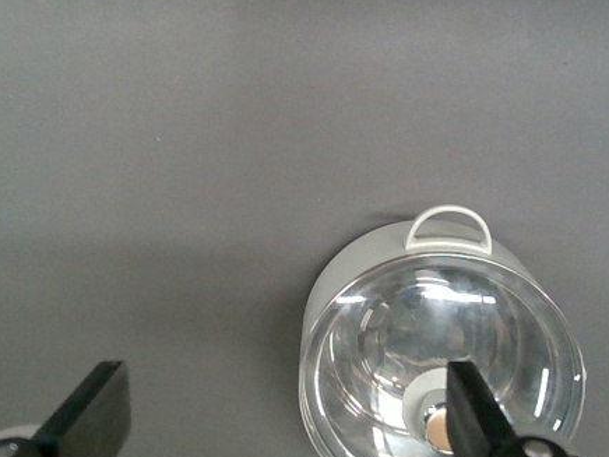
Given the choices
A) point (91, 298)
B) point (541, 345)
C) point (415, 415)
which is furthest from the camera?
point (91, 298)

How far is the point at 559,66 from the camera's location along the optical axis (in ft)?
1.721

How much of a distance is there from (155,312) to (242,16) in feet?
1.091

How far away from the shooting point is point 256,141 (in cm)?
56.0

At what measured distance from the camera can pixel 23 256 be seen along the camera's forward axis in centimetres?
60.5

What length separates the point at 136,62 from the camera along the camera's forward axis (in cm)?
54.9

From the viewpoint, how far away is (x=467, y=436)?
13.0 centimetres

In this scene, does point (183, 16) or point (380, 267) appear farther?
point (183, 16)

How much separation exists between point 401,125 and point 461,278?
0.165 m

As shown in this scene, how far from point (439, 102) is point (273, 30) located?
184 mm

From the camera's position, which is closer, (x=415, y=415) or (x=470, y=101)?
(x=415, y=415)

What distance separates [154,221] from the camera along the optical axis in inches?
23.09

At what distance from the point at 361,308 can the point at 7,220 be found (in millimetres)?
397

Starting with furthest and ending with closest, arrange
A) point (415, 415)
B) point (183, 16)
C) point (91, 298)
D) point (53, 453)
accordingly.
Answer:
point (91, 298) → point (183, 16) → point (415, 415) → point (53, 453)

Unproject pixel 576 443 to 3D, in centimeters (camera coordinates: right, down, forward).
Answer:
(30.3, 24.0, 61.3)

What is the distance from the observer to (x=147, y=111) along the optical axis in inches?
22.05

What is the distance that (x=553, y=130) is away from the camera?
539 mm

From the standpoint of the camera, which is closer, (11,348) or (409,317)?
(409,317)

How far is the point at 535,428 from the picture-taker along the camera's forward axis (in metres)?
0.508

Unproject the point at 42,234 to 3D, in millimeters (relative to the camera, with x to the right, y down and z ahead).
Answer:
(-288, 6, 598)

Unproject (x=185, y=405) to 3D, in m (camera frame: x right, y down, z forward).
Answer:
(-0.136, 0.202, 0.634)

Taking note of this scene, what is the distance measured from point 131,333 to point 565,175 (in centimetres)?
49.7

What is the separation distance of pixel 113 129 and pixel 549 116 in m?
0.451
